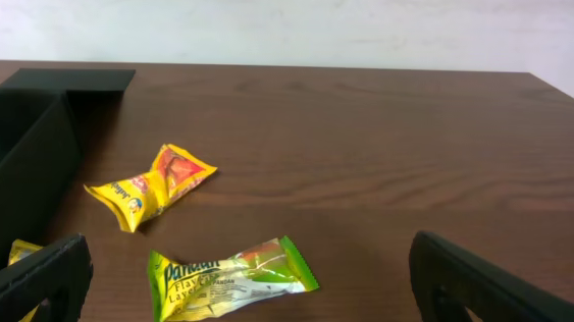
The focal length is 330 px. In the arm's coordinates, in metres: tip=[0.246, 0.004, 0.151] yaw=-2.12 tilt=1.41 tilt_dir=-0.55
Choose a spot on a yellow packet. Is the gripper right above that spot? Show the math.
Yellow packet: at (151, 189)
Spot straight below the gripper: below the picture
Error right in the picture ≈ -0.085 m
Error up in the picture ≈ 0.165 m
Picture right, in the arm's axes = (cos(yaw), sin(yaw)) = (cos(-2.12), sin(-2.12)) = (-0.522, -0.853)
Picture up, in the arm's axes = (-sin(yaw), cos(yaw)) = (0.853, -0.522)
Move = error right × picture right + error up × picture up = -0.085 × (-0.522, -0.853) + 0.165 × (0.853, -0.522) = (0.185, -0.014) m
Goal = tip + move = (0.246, 0.004) + (0.185, -0.014) = (0.431, -0.010) m
Length of the move = √(0.185² + (-0.014)²) = 0.186 m
Lined up (within 0.02 m)? 0.186 ≥ 0.02, so no
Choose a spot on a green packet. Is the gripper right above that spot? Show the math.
Green packet: at (228, 276)
Spot straight below the gripper: below the picture
Error right in the picture ≈ -0.012 m
Error up in the picture ≈ 0.088 m
Picture right, in the arm's axes = (cos(yaw), sin(yaw)) = (cos(-2.12), sin(-2.12)) = (-0.522, -0.853)
Picture up, in the arm's axes = (-sin(yaw), cos(yaw)) = (0.853, -0.522)
Move = error right × picture right + error up × picture up = -0.012 × (-0.522, -0.853) + 0.088 × (0.853, -0.522) = (0.081, -0.036) m
Goal = tip + move = (0.246, 0.004) + (0.081, -0.036) = (0.327, -0.032) m
Length of the move = √(0.081² + (-0.036)²) = 0.089 m
Lined up (within 0.02 m)? 0.089 ≥ 0.02, so no
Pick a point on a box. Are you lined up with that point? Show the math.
Box: at (4, 170)
Spot straight below the gripper: below the picture
Error right in the picture ≈ -0.182 m
Error up in the picture ≈ 0.131 m
Picture right, in the arm's axes = (cos(yaw), sin(yaw)) = (cos(-2.12), sin(-2.12)) = (-0.522, -0.853)
Picture up, in the arm's axes = (-sin(yaw), cos(yaw)) = (0.853, -0.522)
Move = error right × picture right + error up × picture up = -0.182 × (-0.522, -0.853) + 0.131 × (0.853, -0.522) = (0.207, 0.087) m
Goal = tip + move = (0.246, 0.004) + (0.207, 0.087) = (0.453, 0.091) m
Length of the move = √(0.207² + 0.087²) = 0.225 m
Lined up (within 0.02 m)? 0.225 ≥ 0.02, so no
